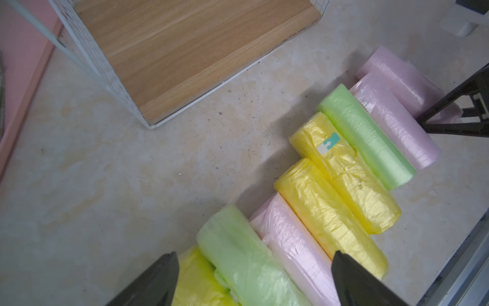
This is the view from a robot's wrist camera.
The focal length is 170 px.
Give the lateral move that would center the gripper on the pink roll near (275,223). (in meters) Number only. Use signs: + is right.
+0.025

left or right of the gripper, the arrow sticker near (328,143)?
right

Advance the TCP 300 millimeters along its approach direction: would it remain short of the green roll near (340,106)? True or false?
False.

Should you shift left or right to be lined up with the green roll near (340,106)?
right

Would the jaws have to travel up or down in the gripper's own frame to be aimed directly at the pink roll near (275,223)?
down

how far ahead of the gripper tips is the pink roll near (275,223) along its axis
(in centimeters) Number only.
6.4

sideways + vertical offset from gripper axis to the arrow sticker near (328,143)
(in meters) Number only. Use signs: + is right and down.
(+0.083, -0.022)

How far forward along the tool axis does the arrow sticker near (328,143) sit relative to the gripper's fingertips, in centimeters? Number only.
10.9

